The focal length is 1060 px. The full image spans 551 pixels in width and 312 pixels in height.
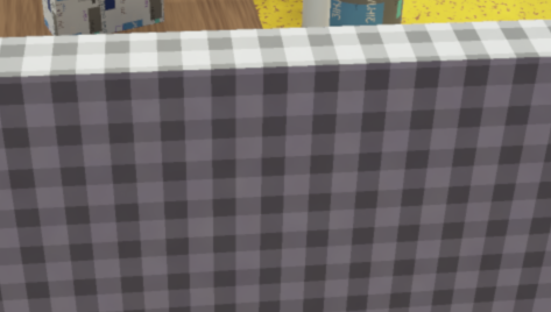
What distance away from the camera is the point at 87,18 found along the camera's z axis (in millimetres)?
906

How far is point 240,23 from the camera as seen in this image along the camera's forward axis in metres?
0.94

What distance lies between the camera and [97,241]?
30.6 cm

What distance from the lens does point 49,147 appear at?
0.936 feet

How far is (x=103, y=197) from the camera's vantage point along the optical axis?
0.975ft

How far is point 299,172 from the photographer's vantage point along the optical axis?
0.30 m

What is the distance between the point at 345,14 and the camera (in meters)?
0.84
